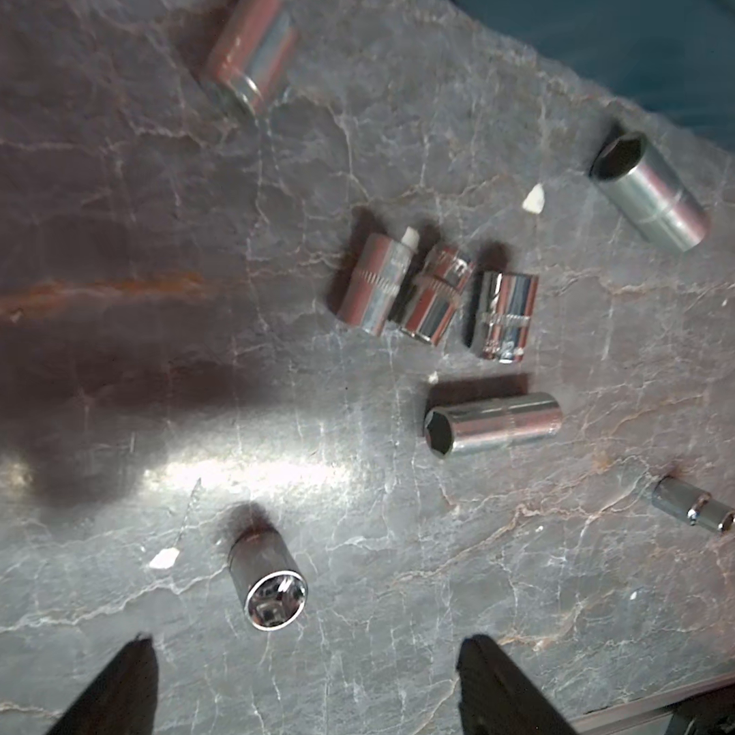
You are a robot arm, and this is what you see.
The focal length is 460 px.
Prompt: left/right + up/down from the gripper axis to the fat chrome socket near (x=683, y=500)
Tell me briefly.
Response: The gripper should go 179 mm right and 51 mm down.

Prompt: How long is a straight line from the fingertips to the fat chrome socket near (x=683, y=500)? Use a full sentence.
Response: From the fingertips, the distance to the fat chrome socket near (x=683, y=500) comes to 217 mm.

